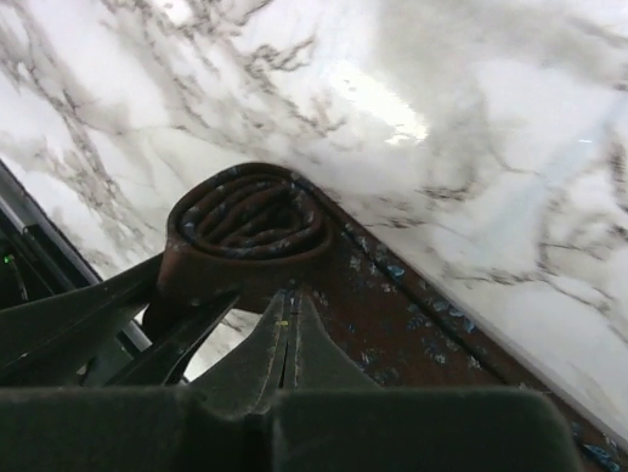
The small coil at (x=247, y=219) is at a depth of 0.17 metres.
Relative to the camera, the spot at (x=460, y=101) sits at a depth of 0.15 metres.
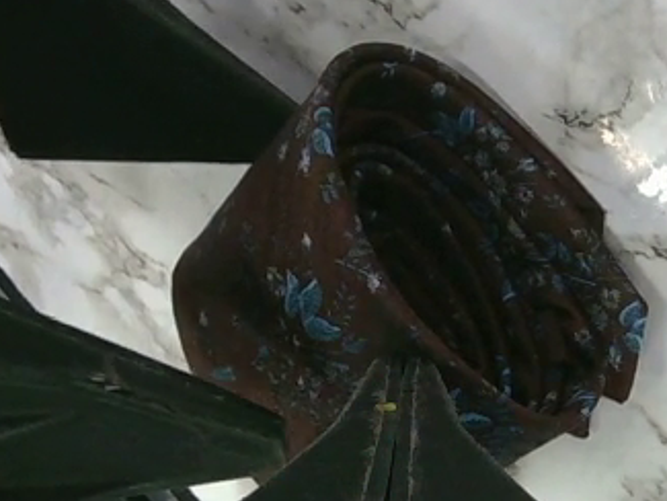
The spot at (x=312, y=62) is at a depth of 0.22 metres.
Relative to the camera, the spot at (x=553, y=274) sits at a depth of 0.18 metres.
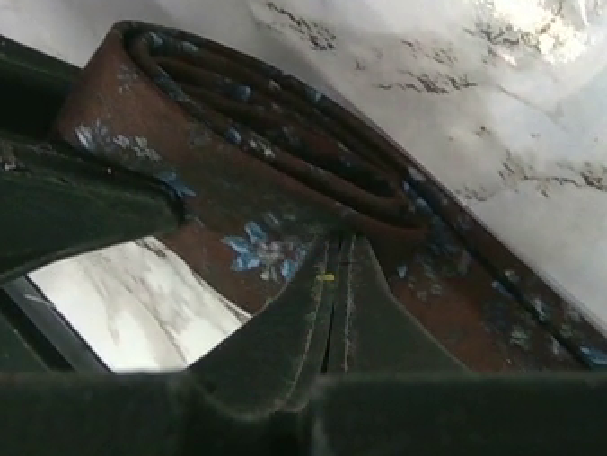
The spot at (x=74, y=29) is at a depth of 0.22 metres.
Relative to the camera, the spiral coil at (x=268, y=112) sits at a depth of 0.14 metres.
